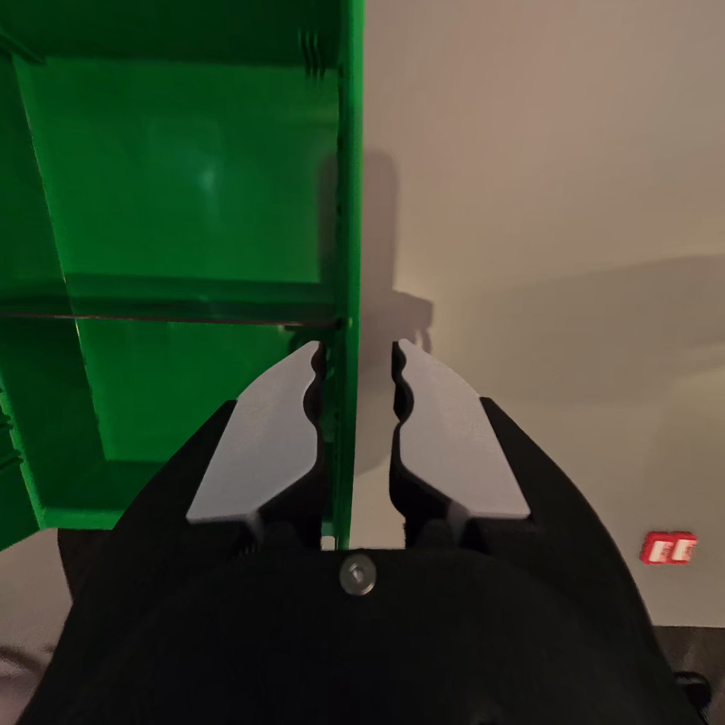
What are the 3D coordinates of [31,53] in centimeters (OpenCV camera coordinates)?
(-17.9, -16.7, 16.4)

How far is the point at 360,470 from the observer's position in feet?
0.82

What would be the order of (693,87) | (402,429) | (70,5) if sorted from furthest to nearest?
(693,87), (70,5), (402,429)

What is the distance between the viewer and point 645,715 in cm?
3.8

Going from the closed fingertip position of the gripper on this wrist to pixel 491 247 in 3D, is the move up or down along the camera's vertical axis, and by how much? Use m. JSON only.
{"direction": "up", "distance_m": 0.069}

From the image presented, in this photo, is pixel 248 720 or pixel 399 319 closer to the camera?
pixel 248 720

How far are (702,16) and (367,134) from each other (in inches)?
7.52

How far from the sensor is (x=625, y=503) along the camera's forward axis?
0.26m

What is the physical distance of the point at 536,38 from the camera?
0.17 m

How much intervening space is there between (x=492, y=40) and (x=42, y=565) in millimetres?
526

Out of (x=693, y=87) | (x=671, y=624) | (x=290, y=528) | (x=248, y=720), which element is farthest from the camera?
(x=671, y=624)

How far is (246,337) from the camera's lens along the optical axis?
0.22m

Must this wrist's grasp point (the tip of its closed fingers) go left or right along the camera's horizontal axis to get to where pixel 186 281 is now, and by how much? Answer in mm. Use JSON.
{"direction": "left", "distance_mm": 117}

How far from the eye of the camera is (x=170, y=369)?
0.22m

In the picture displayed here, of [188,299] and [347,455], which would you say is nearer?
[347,455]

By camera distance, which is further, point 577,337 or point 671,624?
point 671,624

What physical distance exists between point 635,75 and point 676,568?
436mm

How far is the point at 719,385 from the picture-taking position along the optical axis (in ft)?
0.83

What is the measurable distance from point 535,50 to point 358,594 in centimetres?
26.5

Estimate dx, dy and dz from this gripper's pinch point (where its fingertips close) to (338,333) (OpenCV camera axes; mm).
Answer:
(-11, -8, 13)

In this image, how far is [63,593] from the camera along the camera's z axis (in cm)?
28.6

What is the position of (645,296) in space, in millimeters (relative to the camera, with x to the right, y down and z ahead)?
(195, -45, 210)

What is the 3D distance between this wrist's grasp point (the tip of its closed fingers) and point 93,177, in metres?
0.20

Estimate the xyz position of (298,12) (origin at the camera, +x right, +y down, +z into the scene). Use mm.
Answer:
(-29, -159, 138)

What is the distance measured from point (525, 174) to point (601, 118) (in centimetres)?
5.0

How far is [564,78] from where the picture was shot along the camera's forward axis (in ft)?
0.57

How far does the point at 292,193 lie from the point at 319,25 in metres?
0.07
